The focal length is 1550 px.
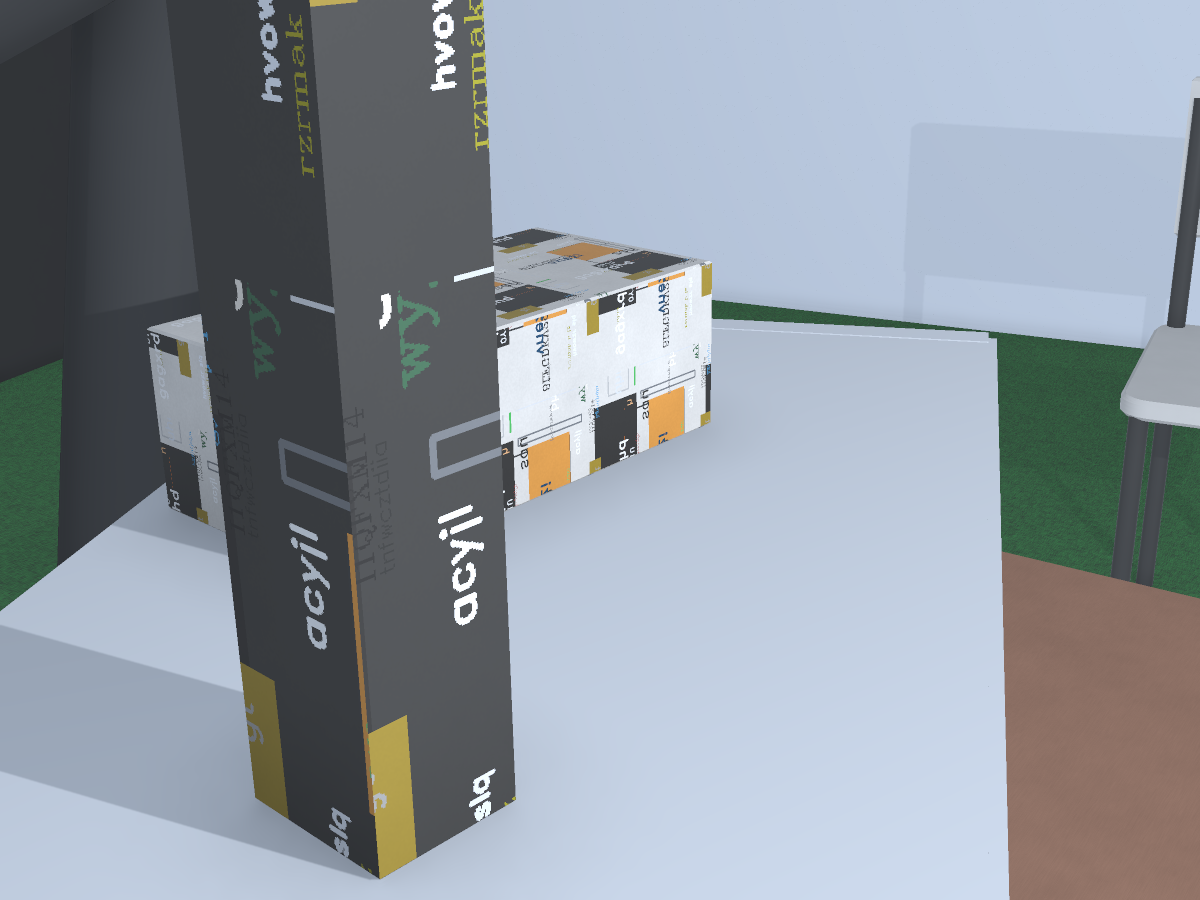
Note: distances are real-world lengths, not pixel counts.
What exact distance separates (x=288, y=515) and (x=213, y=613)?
14.2cm

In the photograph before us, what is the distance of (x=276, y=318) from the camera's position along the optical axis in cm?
29.0

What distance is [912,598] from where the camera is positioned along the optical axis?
437 mm

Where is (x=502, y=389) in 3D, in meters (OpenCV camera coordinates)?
(-0.030, -0.019, 0.484)

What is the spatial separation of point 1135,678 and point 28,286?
3299mm

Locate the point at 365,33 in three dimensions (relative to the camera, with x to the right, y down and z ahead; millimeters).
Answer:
(-40, -72, 267)

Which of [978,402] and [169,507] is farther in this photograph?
[978,402]

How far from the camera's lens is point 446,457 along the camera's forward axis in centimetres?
30.5

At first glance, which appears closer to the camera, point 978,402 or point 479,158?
point 479,158

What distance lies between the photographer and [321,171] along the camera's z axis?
0.268 m

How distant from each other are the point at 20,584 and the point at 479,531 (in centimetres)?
261.3

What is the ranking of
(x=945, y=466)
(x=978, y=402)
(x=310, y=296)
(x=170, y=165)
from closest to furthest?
(x=310, y=296)
(x=945, y=466)
(x=978, y=402)
(x=170, y=165)

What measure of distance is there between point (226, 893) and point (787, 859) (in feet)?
0.381

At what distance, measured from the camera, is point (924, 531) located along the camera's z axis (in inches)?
18.90

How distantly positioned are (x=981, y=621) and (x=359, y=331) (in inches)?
8.51

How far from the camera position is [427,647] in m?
0.314

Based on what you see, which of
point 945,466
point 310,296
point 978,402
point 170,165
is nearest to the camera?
point 310,296

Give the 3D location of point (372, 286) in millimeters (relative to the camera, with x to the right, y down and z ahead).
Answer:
(-41, -30, 281)

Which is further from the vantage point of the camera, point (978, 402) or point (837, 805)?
point (978, 402)

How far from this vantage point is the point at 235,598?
1.082ft

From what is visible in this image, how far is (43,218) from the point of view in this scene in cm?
382.4

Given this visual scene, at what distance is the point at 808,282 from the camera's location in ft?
13.866

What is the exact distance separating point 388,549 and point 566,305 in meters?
0.212
